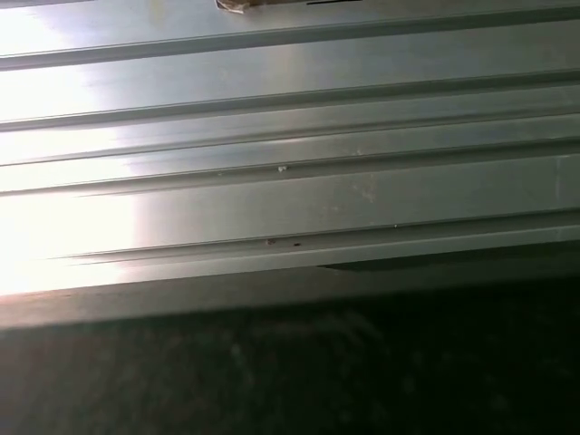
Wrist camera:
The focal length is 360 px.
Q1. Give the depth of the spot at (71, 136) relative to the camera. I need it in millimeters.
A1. I'd say 204 millimeters.

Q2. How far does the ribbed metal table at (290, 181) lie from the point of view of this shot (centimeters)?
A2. 20.4 centimeters or so.

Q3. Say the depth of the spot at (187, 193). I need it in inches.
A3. 8.0 inches from the camera.

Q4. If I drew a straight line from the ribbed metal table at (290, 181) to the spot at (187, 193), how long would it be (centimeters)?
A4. That's roughly 5.8 centimeters.

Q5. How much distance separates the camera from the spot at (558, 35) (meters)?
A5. I'd say 0.209 meters.

